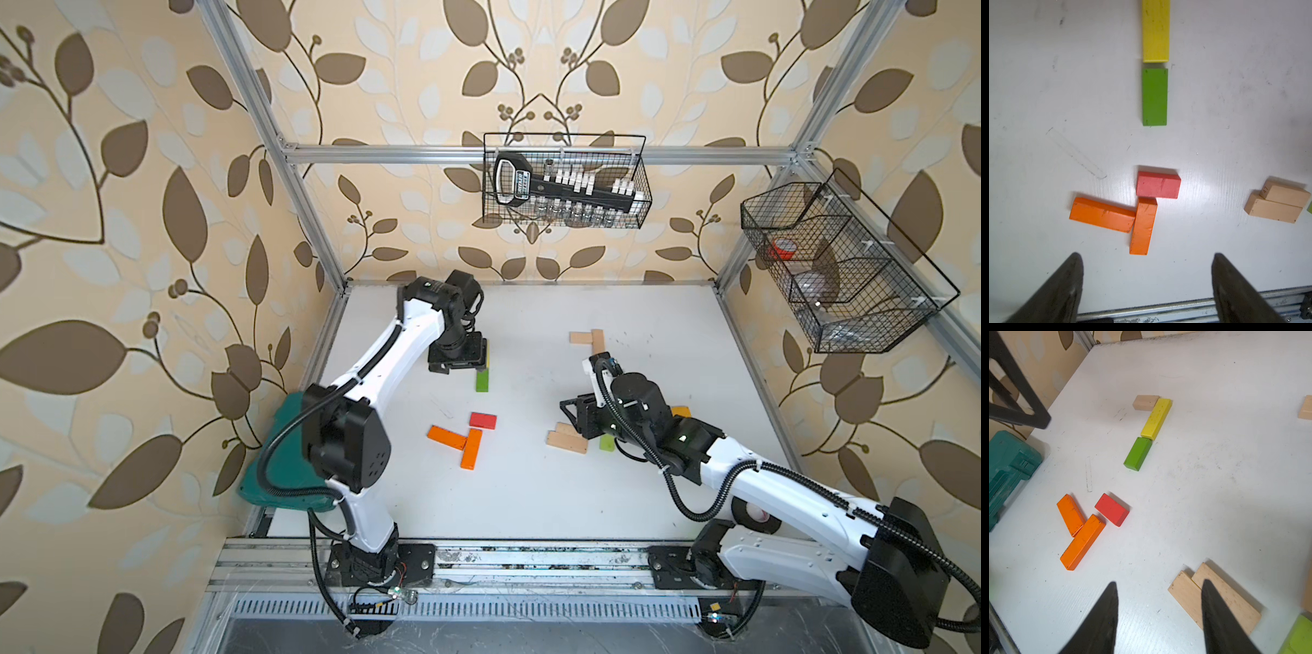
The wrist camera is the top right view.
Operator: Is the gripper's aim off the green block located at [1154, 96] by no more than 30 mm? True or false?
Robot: false
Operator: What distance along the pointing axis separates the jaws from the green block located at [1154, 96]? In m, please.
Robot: Something like 0.157 m.
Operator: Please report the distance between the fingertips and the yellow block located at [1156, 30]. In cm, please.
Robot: 20.3 cm from the fingertips.
